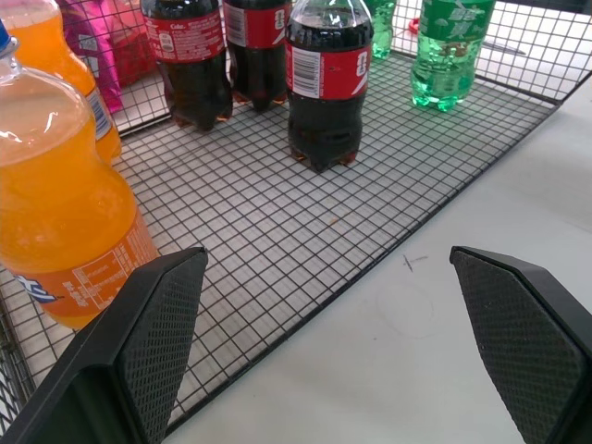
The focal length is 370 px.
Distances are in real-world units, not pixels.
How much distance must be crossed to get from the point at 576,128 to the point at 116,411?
0.435 m

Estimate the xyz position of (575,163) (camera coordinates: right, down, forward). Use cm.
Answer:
(24.0, -5.2, 30.7)

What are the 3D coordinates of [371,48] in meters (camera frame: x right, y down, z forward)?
(0.053, -0.122, 0.253)

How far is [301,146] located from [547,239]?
189mm

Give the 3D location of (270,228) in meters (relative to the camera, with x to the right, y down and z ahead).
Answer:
(-0.018, 0.004, 0.264)

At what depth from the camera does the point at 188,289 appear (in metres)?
0.090

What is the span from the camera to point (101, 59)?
1.216 ft

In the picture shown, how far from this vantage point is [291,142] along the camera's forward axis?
0.987 ft

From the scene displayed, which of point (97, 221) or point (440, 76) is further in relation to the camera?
point (440, 76)

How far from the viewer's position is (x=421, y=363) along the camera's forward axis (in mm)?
191

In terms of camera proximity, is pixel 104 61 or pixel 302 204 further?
pixel 104 61

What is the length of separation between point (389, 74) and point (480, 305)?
1.346ft

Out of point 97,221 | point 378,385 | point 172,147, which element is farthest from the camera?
point 172,147

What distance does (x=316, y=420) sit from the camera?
0.173 meters

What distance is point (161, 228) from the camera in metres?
0.267

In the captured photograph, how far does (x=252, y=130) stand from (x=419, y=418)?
27.9 cm

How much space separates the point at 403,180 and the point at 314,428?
0.657 ft

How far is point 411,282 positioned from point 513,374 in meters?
0.154

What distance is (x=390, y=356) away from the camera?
0.639ft

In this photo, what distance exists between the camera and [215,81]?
317 millimetres

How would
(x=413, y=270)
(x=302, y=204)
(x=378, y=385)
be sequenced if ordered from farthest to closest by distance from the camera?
(x=302, y=204), (x=413, y=270), (x=378, y=385)

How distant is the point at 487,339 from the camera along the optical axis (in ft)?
0.283

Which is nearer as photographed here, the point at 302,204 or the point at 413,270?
the point at 413,270
